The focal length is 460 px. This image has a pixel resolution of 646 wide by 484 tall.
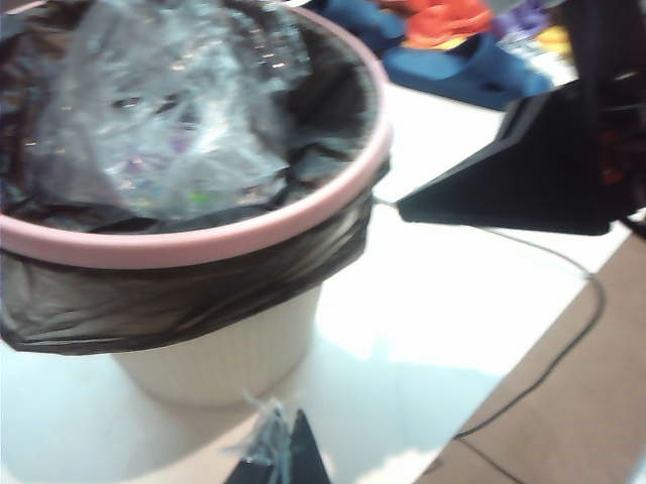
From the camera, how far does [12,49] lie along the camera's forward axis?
0.878ft

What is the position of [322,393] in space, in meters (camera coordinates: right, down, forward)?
(-0.008, 0.137, 0.418)

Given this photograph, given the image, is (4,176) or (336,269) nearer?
(4,176)

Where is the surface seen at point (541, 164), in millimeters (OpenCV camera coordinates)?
(87, -33, 191)

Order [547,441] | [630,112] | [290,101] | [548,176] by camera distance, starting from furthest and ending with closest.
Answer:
1. [547,441]
2. [290,101]
3. [548,176]
4. [630,112]

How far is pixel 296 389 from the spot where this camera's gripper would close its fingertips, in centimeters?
33.7

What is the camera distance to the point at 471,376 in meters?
0.443

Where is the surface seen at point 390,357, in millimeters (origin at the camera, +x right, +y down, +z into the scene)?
(57, 111, 447)

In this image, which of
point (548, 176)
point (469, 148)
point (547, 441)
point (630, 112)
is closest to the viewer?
point (630, 112)

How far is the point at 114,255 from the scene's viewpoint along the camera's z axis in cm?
18.0

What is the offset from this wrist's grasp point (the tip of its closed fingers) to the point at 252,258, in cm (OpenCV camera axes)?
(-2.5, -3.1, 10.6)

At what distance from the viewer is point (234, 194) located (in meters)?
0.257

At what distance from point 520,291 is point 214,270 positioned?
1.348 feet

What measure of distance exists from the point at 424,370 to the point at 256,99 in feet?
0.977

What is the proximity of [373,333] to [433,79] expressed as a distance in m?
0.459

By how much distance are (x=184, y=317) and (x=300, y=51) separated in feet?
0.589

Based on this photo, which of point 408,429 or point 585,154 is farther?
point 408,429

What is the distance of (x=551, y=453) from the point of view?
1.156m

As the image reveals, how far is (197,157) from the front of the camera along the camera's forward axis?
0.800 feet

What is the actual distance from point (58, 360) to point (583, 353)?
140.1cm

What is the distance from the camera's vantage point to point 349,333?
0.459 metres

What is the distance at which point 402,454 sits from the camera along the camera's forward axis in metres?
0.391

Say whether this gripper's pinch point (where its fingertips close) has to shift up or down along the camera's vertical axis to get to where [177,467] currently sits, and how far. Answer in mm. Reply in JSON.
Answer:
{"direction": "down", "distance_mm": 142}

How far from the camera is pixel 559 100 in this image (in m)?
0.177

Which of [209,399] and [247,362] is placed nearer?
[247,362]

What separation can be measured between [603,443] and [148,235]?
1.374m

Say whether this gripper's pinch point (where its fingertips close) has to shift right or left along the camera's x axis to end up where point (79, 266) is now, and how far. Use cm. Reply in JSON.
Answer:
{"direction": "left", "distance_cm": 9.0}
